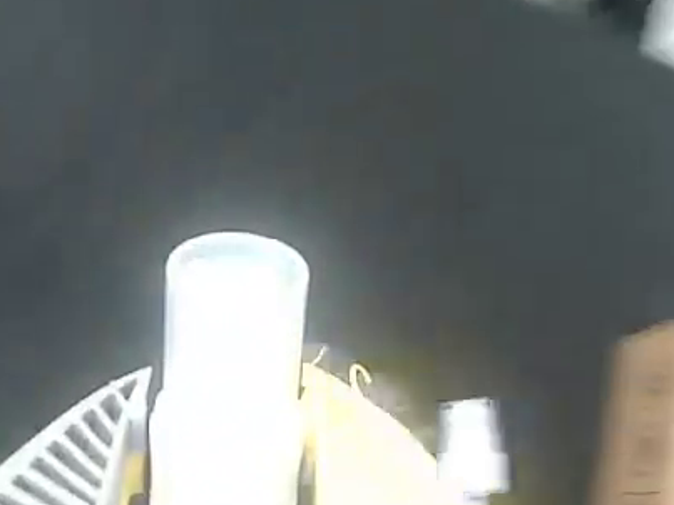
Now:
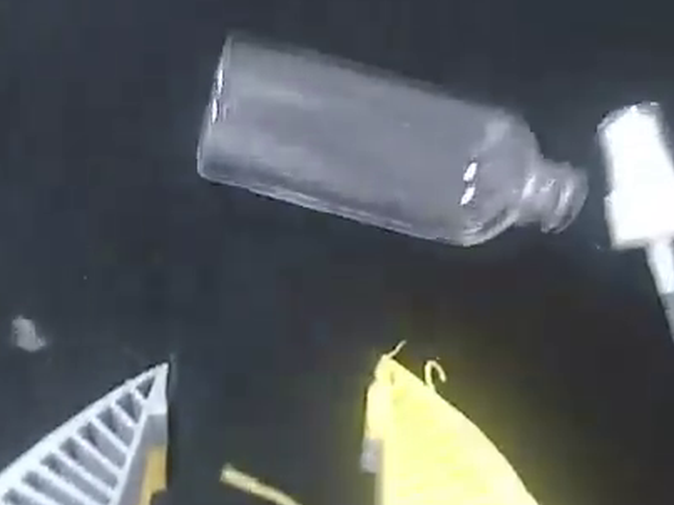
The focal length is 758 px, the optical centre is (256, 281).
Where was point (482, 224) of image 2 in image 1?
hidden
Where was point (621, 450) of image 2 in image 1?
out of view
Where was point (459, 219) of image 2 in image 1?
hidden
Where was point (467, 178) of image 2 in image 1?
hidden
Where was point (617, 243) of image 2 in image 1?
hidden
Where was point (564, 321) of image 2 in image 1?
out of view
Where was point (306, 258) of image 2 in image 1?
hidden
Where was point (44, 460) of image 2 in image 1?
on the gripper
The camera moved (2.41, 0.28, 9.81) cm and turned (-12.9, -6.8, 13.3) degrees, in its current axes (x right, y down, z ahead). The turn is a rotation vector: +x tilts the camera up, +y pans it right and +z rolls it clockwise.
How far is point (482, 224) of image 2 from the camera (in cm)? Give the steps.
Same point in image 1: hidden, so can't triangulate
Depth by eye ≈ 22.1 cm
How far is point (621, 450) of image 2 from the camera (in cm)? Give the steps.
Same point in image 1: out of view, so can't triangulate
Depth by eye ≈ 23.5 cm
